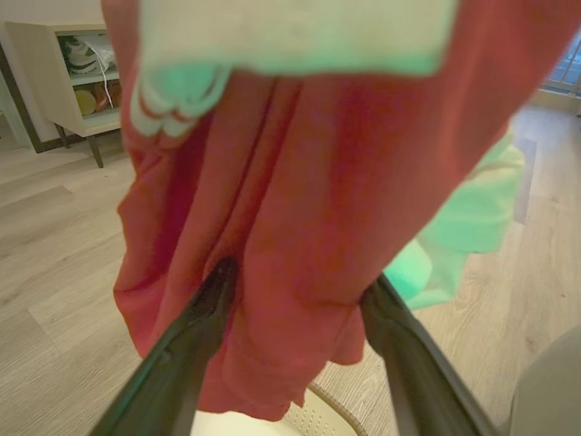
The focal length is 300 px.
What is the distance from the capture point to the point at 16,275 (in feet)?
2.538

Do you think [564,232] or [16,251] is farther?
[564,232]

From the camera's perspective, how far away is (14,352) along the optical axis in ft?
1.974

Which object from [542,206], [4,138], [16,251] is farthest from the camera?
[4,138]

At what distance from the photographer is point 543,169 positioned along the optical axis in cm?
150.4

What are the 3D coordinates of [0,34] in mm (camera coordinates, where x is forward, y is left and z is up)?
(1141, 1138, 721)

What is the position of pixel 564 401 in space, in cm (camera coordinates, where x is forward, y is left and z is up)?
(34.1, -32.3, -21.6)

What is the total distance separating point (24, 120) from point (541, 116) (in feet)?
11.259

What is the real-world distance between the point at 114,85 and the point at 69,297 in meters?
1.002

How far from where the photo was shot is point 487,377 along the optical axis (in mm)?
608

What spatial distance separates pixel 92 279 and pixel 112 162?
0.733 metres

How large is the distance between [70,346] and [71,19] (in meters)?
1.375

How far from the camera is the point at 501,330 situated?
0.703 metres

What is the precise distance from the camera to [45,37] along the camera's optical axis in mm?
1065

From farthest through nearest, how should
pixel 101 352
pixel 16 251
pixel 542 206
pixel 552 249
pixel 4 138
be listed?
pixel 4 138 → pixel 542 206 → pixel 552 249 → pixel 16 251 → pixel 101 352

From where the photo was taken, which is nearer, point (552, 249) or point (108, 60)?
point (552, 249)

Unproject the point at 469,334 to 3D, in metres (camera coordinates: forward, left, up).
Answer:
(0.690, -0.413, -0.270)

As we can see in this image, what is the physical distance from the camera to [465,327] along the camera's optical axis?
707 mm

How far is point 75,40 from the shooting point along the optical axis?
119.7 centimetres

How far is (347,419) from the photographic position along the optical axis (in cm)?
39.8

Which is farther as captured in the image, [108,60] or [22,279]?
[108,60]

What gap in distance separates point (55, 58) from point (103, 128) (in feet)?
0.921

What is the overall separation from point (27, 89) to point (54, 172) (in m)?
0.399
